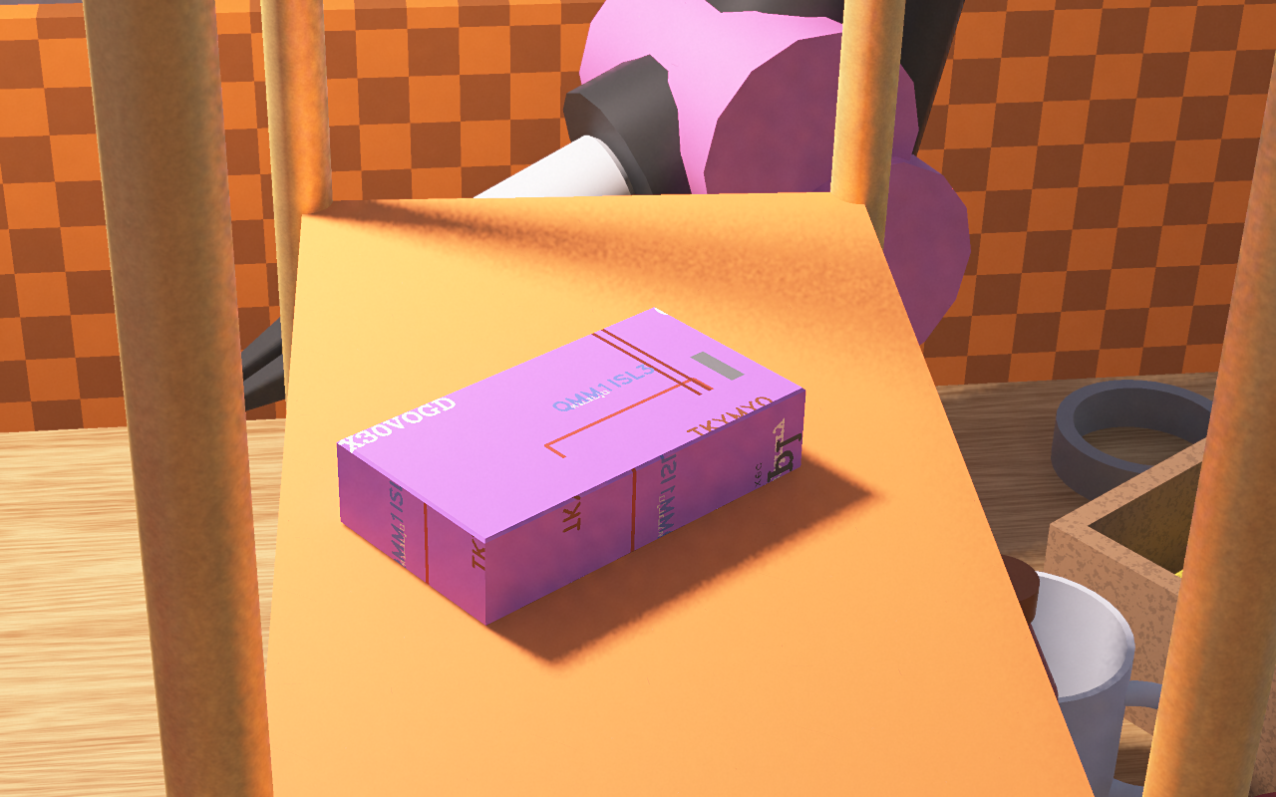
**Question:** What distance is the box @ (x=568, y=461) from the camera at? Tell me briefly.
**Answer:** 615 mm, roughly.

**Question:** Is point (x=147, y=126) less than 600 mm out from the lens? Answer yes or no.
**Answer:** Yes

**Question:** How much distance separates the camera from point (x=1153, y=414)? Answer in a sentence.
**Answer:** It's roughly 1218 mm from the lens.

